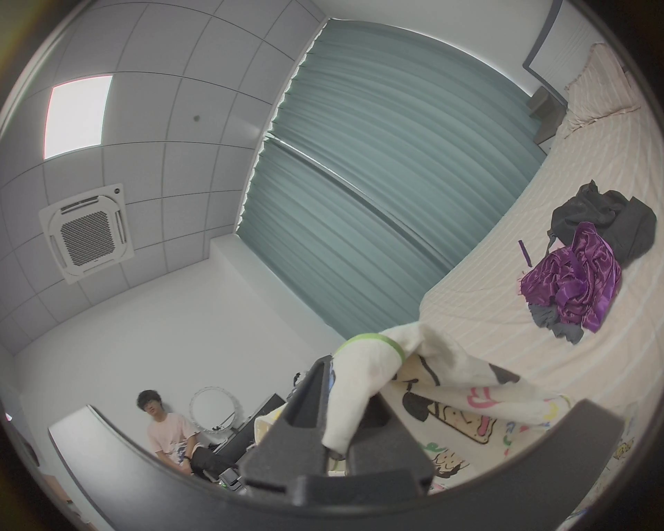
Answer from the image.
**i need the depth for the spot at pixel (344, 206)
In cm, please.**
about 174.4 centimetres

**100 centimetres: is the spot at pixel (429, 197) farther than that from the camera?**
yep

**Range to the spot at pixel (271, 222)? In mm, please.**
about 2288 millimetres

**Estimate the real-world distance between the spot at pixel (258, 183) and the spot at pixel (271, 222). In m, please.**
about 0.578 metres

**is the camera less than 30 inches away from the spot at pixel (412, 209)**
nope

